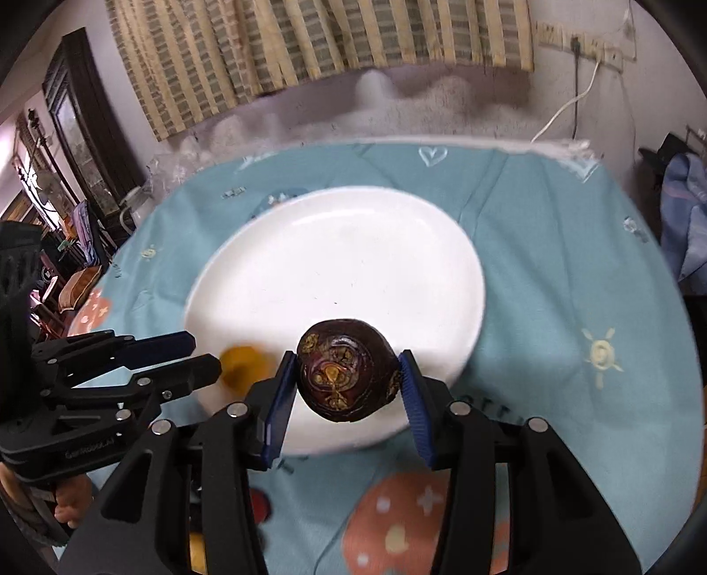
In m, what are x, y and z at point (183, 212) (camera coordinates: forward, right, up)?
(0.431, -0.317, 0.146)

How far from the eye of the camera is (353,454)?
0.15 m

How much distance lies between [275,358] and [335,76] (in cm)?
88.2

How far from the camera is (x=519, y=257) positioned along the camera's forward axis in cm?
20.1

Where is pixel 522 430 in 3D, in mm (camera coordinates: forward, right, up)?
(65, 54, -44)

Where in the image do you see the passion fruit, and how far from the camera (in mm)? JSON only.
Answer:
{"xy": [347, 369], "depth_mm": 102}

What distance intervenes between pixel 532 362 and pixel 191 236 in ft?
1.46

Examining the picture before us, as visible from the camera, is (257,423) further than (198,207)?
No

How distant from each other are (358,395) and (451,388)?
0.295 feet

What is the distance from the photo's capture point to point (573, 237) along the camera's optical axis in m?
0.20

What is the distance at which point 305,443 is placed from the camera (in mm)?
139

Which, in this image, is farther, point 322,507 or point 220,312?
point 220,312

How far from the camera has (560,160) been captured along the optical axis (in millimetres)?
271

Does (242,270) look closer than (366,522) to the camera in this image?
No

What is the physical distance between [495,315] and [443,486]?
125 mm

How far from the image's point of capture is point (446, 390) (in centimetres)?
9.2

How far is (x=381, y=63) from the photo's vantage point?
1.799 ft

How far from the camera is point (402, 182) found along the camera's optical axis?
0.31 meters
